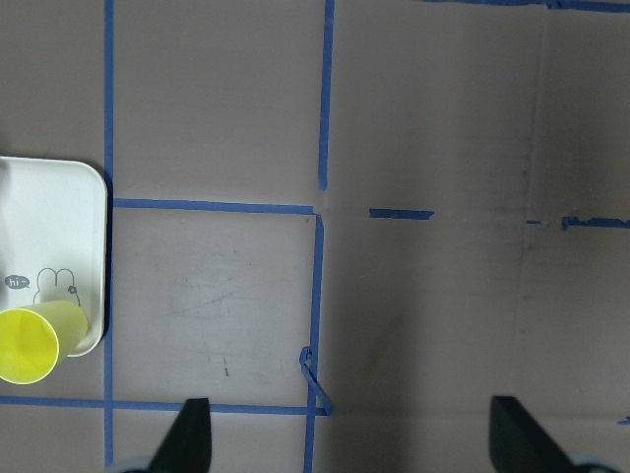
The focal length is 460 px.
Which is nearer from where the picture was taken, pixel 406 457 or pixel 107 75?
pixel 107 75

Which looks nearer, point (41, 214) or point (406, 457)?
point (41, 214)

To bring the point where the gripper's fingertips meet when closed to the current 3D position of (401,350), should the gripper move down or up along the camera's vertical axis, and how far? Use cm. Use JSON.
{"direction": "down", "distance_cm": 7.7}

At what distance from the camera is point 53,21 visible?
49.5cm

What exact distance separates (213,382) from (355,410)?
0.173m

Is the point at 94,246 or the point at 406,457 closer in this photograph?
the point at 94,246

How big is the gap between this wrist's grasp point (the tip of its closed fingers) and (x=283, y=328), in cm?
38.0

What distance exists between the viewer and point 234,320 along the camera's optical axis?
1.744 ft

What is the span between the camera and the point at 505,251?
1.737 feet

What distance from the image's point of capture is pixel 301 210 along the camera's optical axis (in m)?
0.520

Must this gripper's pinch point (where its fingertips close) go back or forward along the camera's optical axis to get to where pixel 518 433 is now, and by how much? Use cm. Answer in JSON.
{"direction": "back", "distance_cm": 3.5}

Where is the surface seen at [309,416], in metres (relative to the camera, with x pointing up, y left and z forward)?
(-0.216, 0.011, 0.545)

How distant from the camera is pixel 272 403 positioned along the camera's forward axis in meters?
0.542

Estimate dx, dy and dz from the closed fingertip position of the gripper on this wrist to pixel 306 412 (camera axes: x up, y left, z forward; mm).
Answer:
(-152, 27, 384)

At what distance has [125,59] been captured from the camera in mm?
500

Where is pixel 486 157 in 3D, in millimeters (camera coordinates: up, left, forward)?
(90, -191, 518)

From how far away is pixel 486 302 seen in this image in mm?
535

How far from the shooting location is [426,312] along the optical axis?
0.535 m

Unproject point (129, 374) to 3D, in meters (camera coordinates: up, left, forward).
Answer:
(-0.163, 0.223, 0.536)

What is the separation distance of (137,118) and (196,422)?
45.3 cm

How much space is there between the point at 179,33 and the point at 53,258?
0.289 metres

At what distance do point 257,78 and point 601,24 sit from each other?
38.9cm

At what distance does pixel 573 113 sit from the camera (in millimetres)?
515

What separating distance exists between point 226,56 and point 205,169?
127 millimetres

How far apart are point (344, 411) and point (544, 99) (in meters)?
0.429
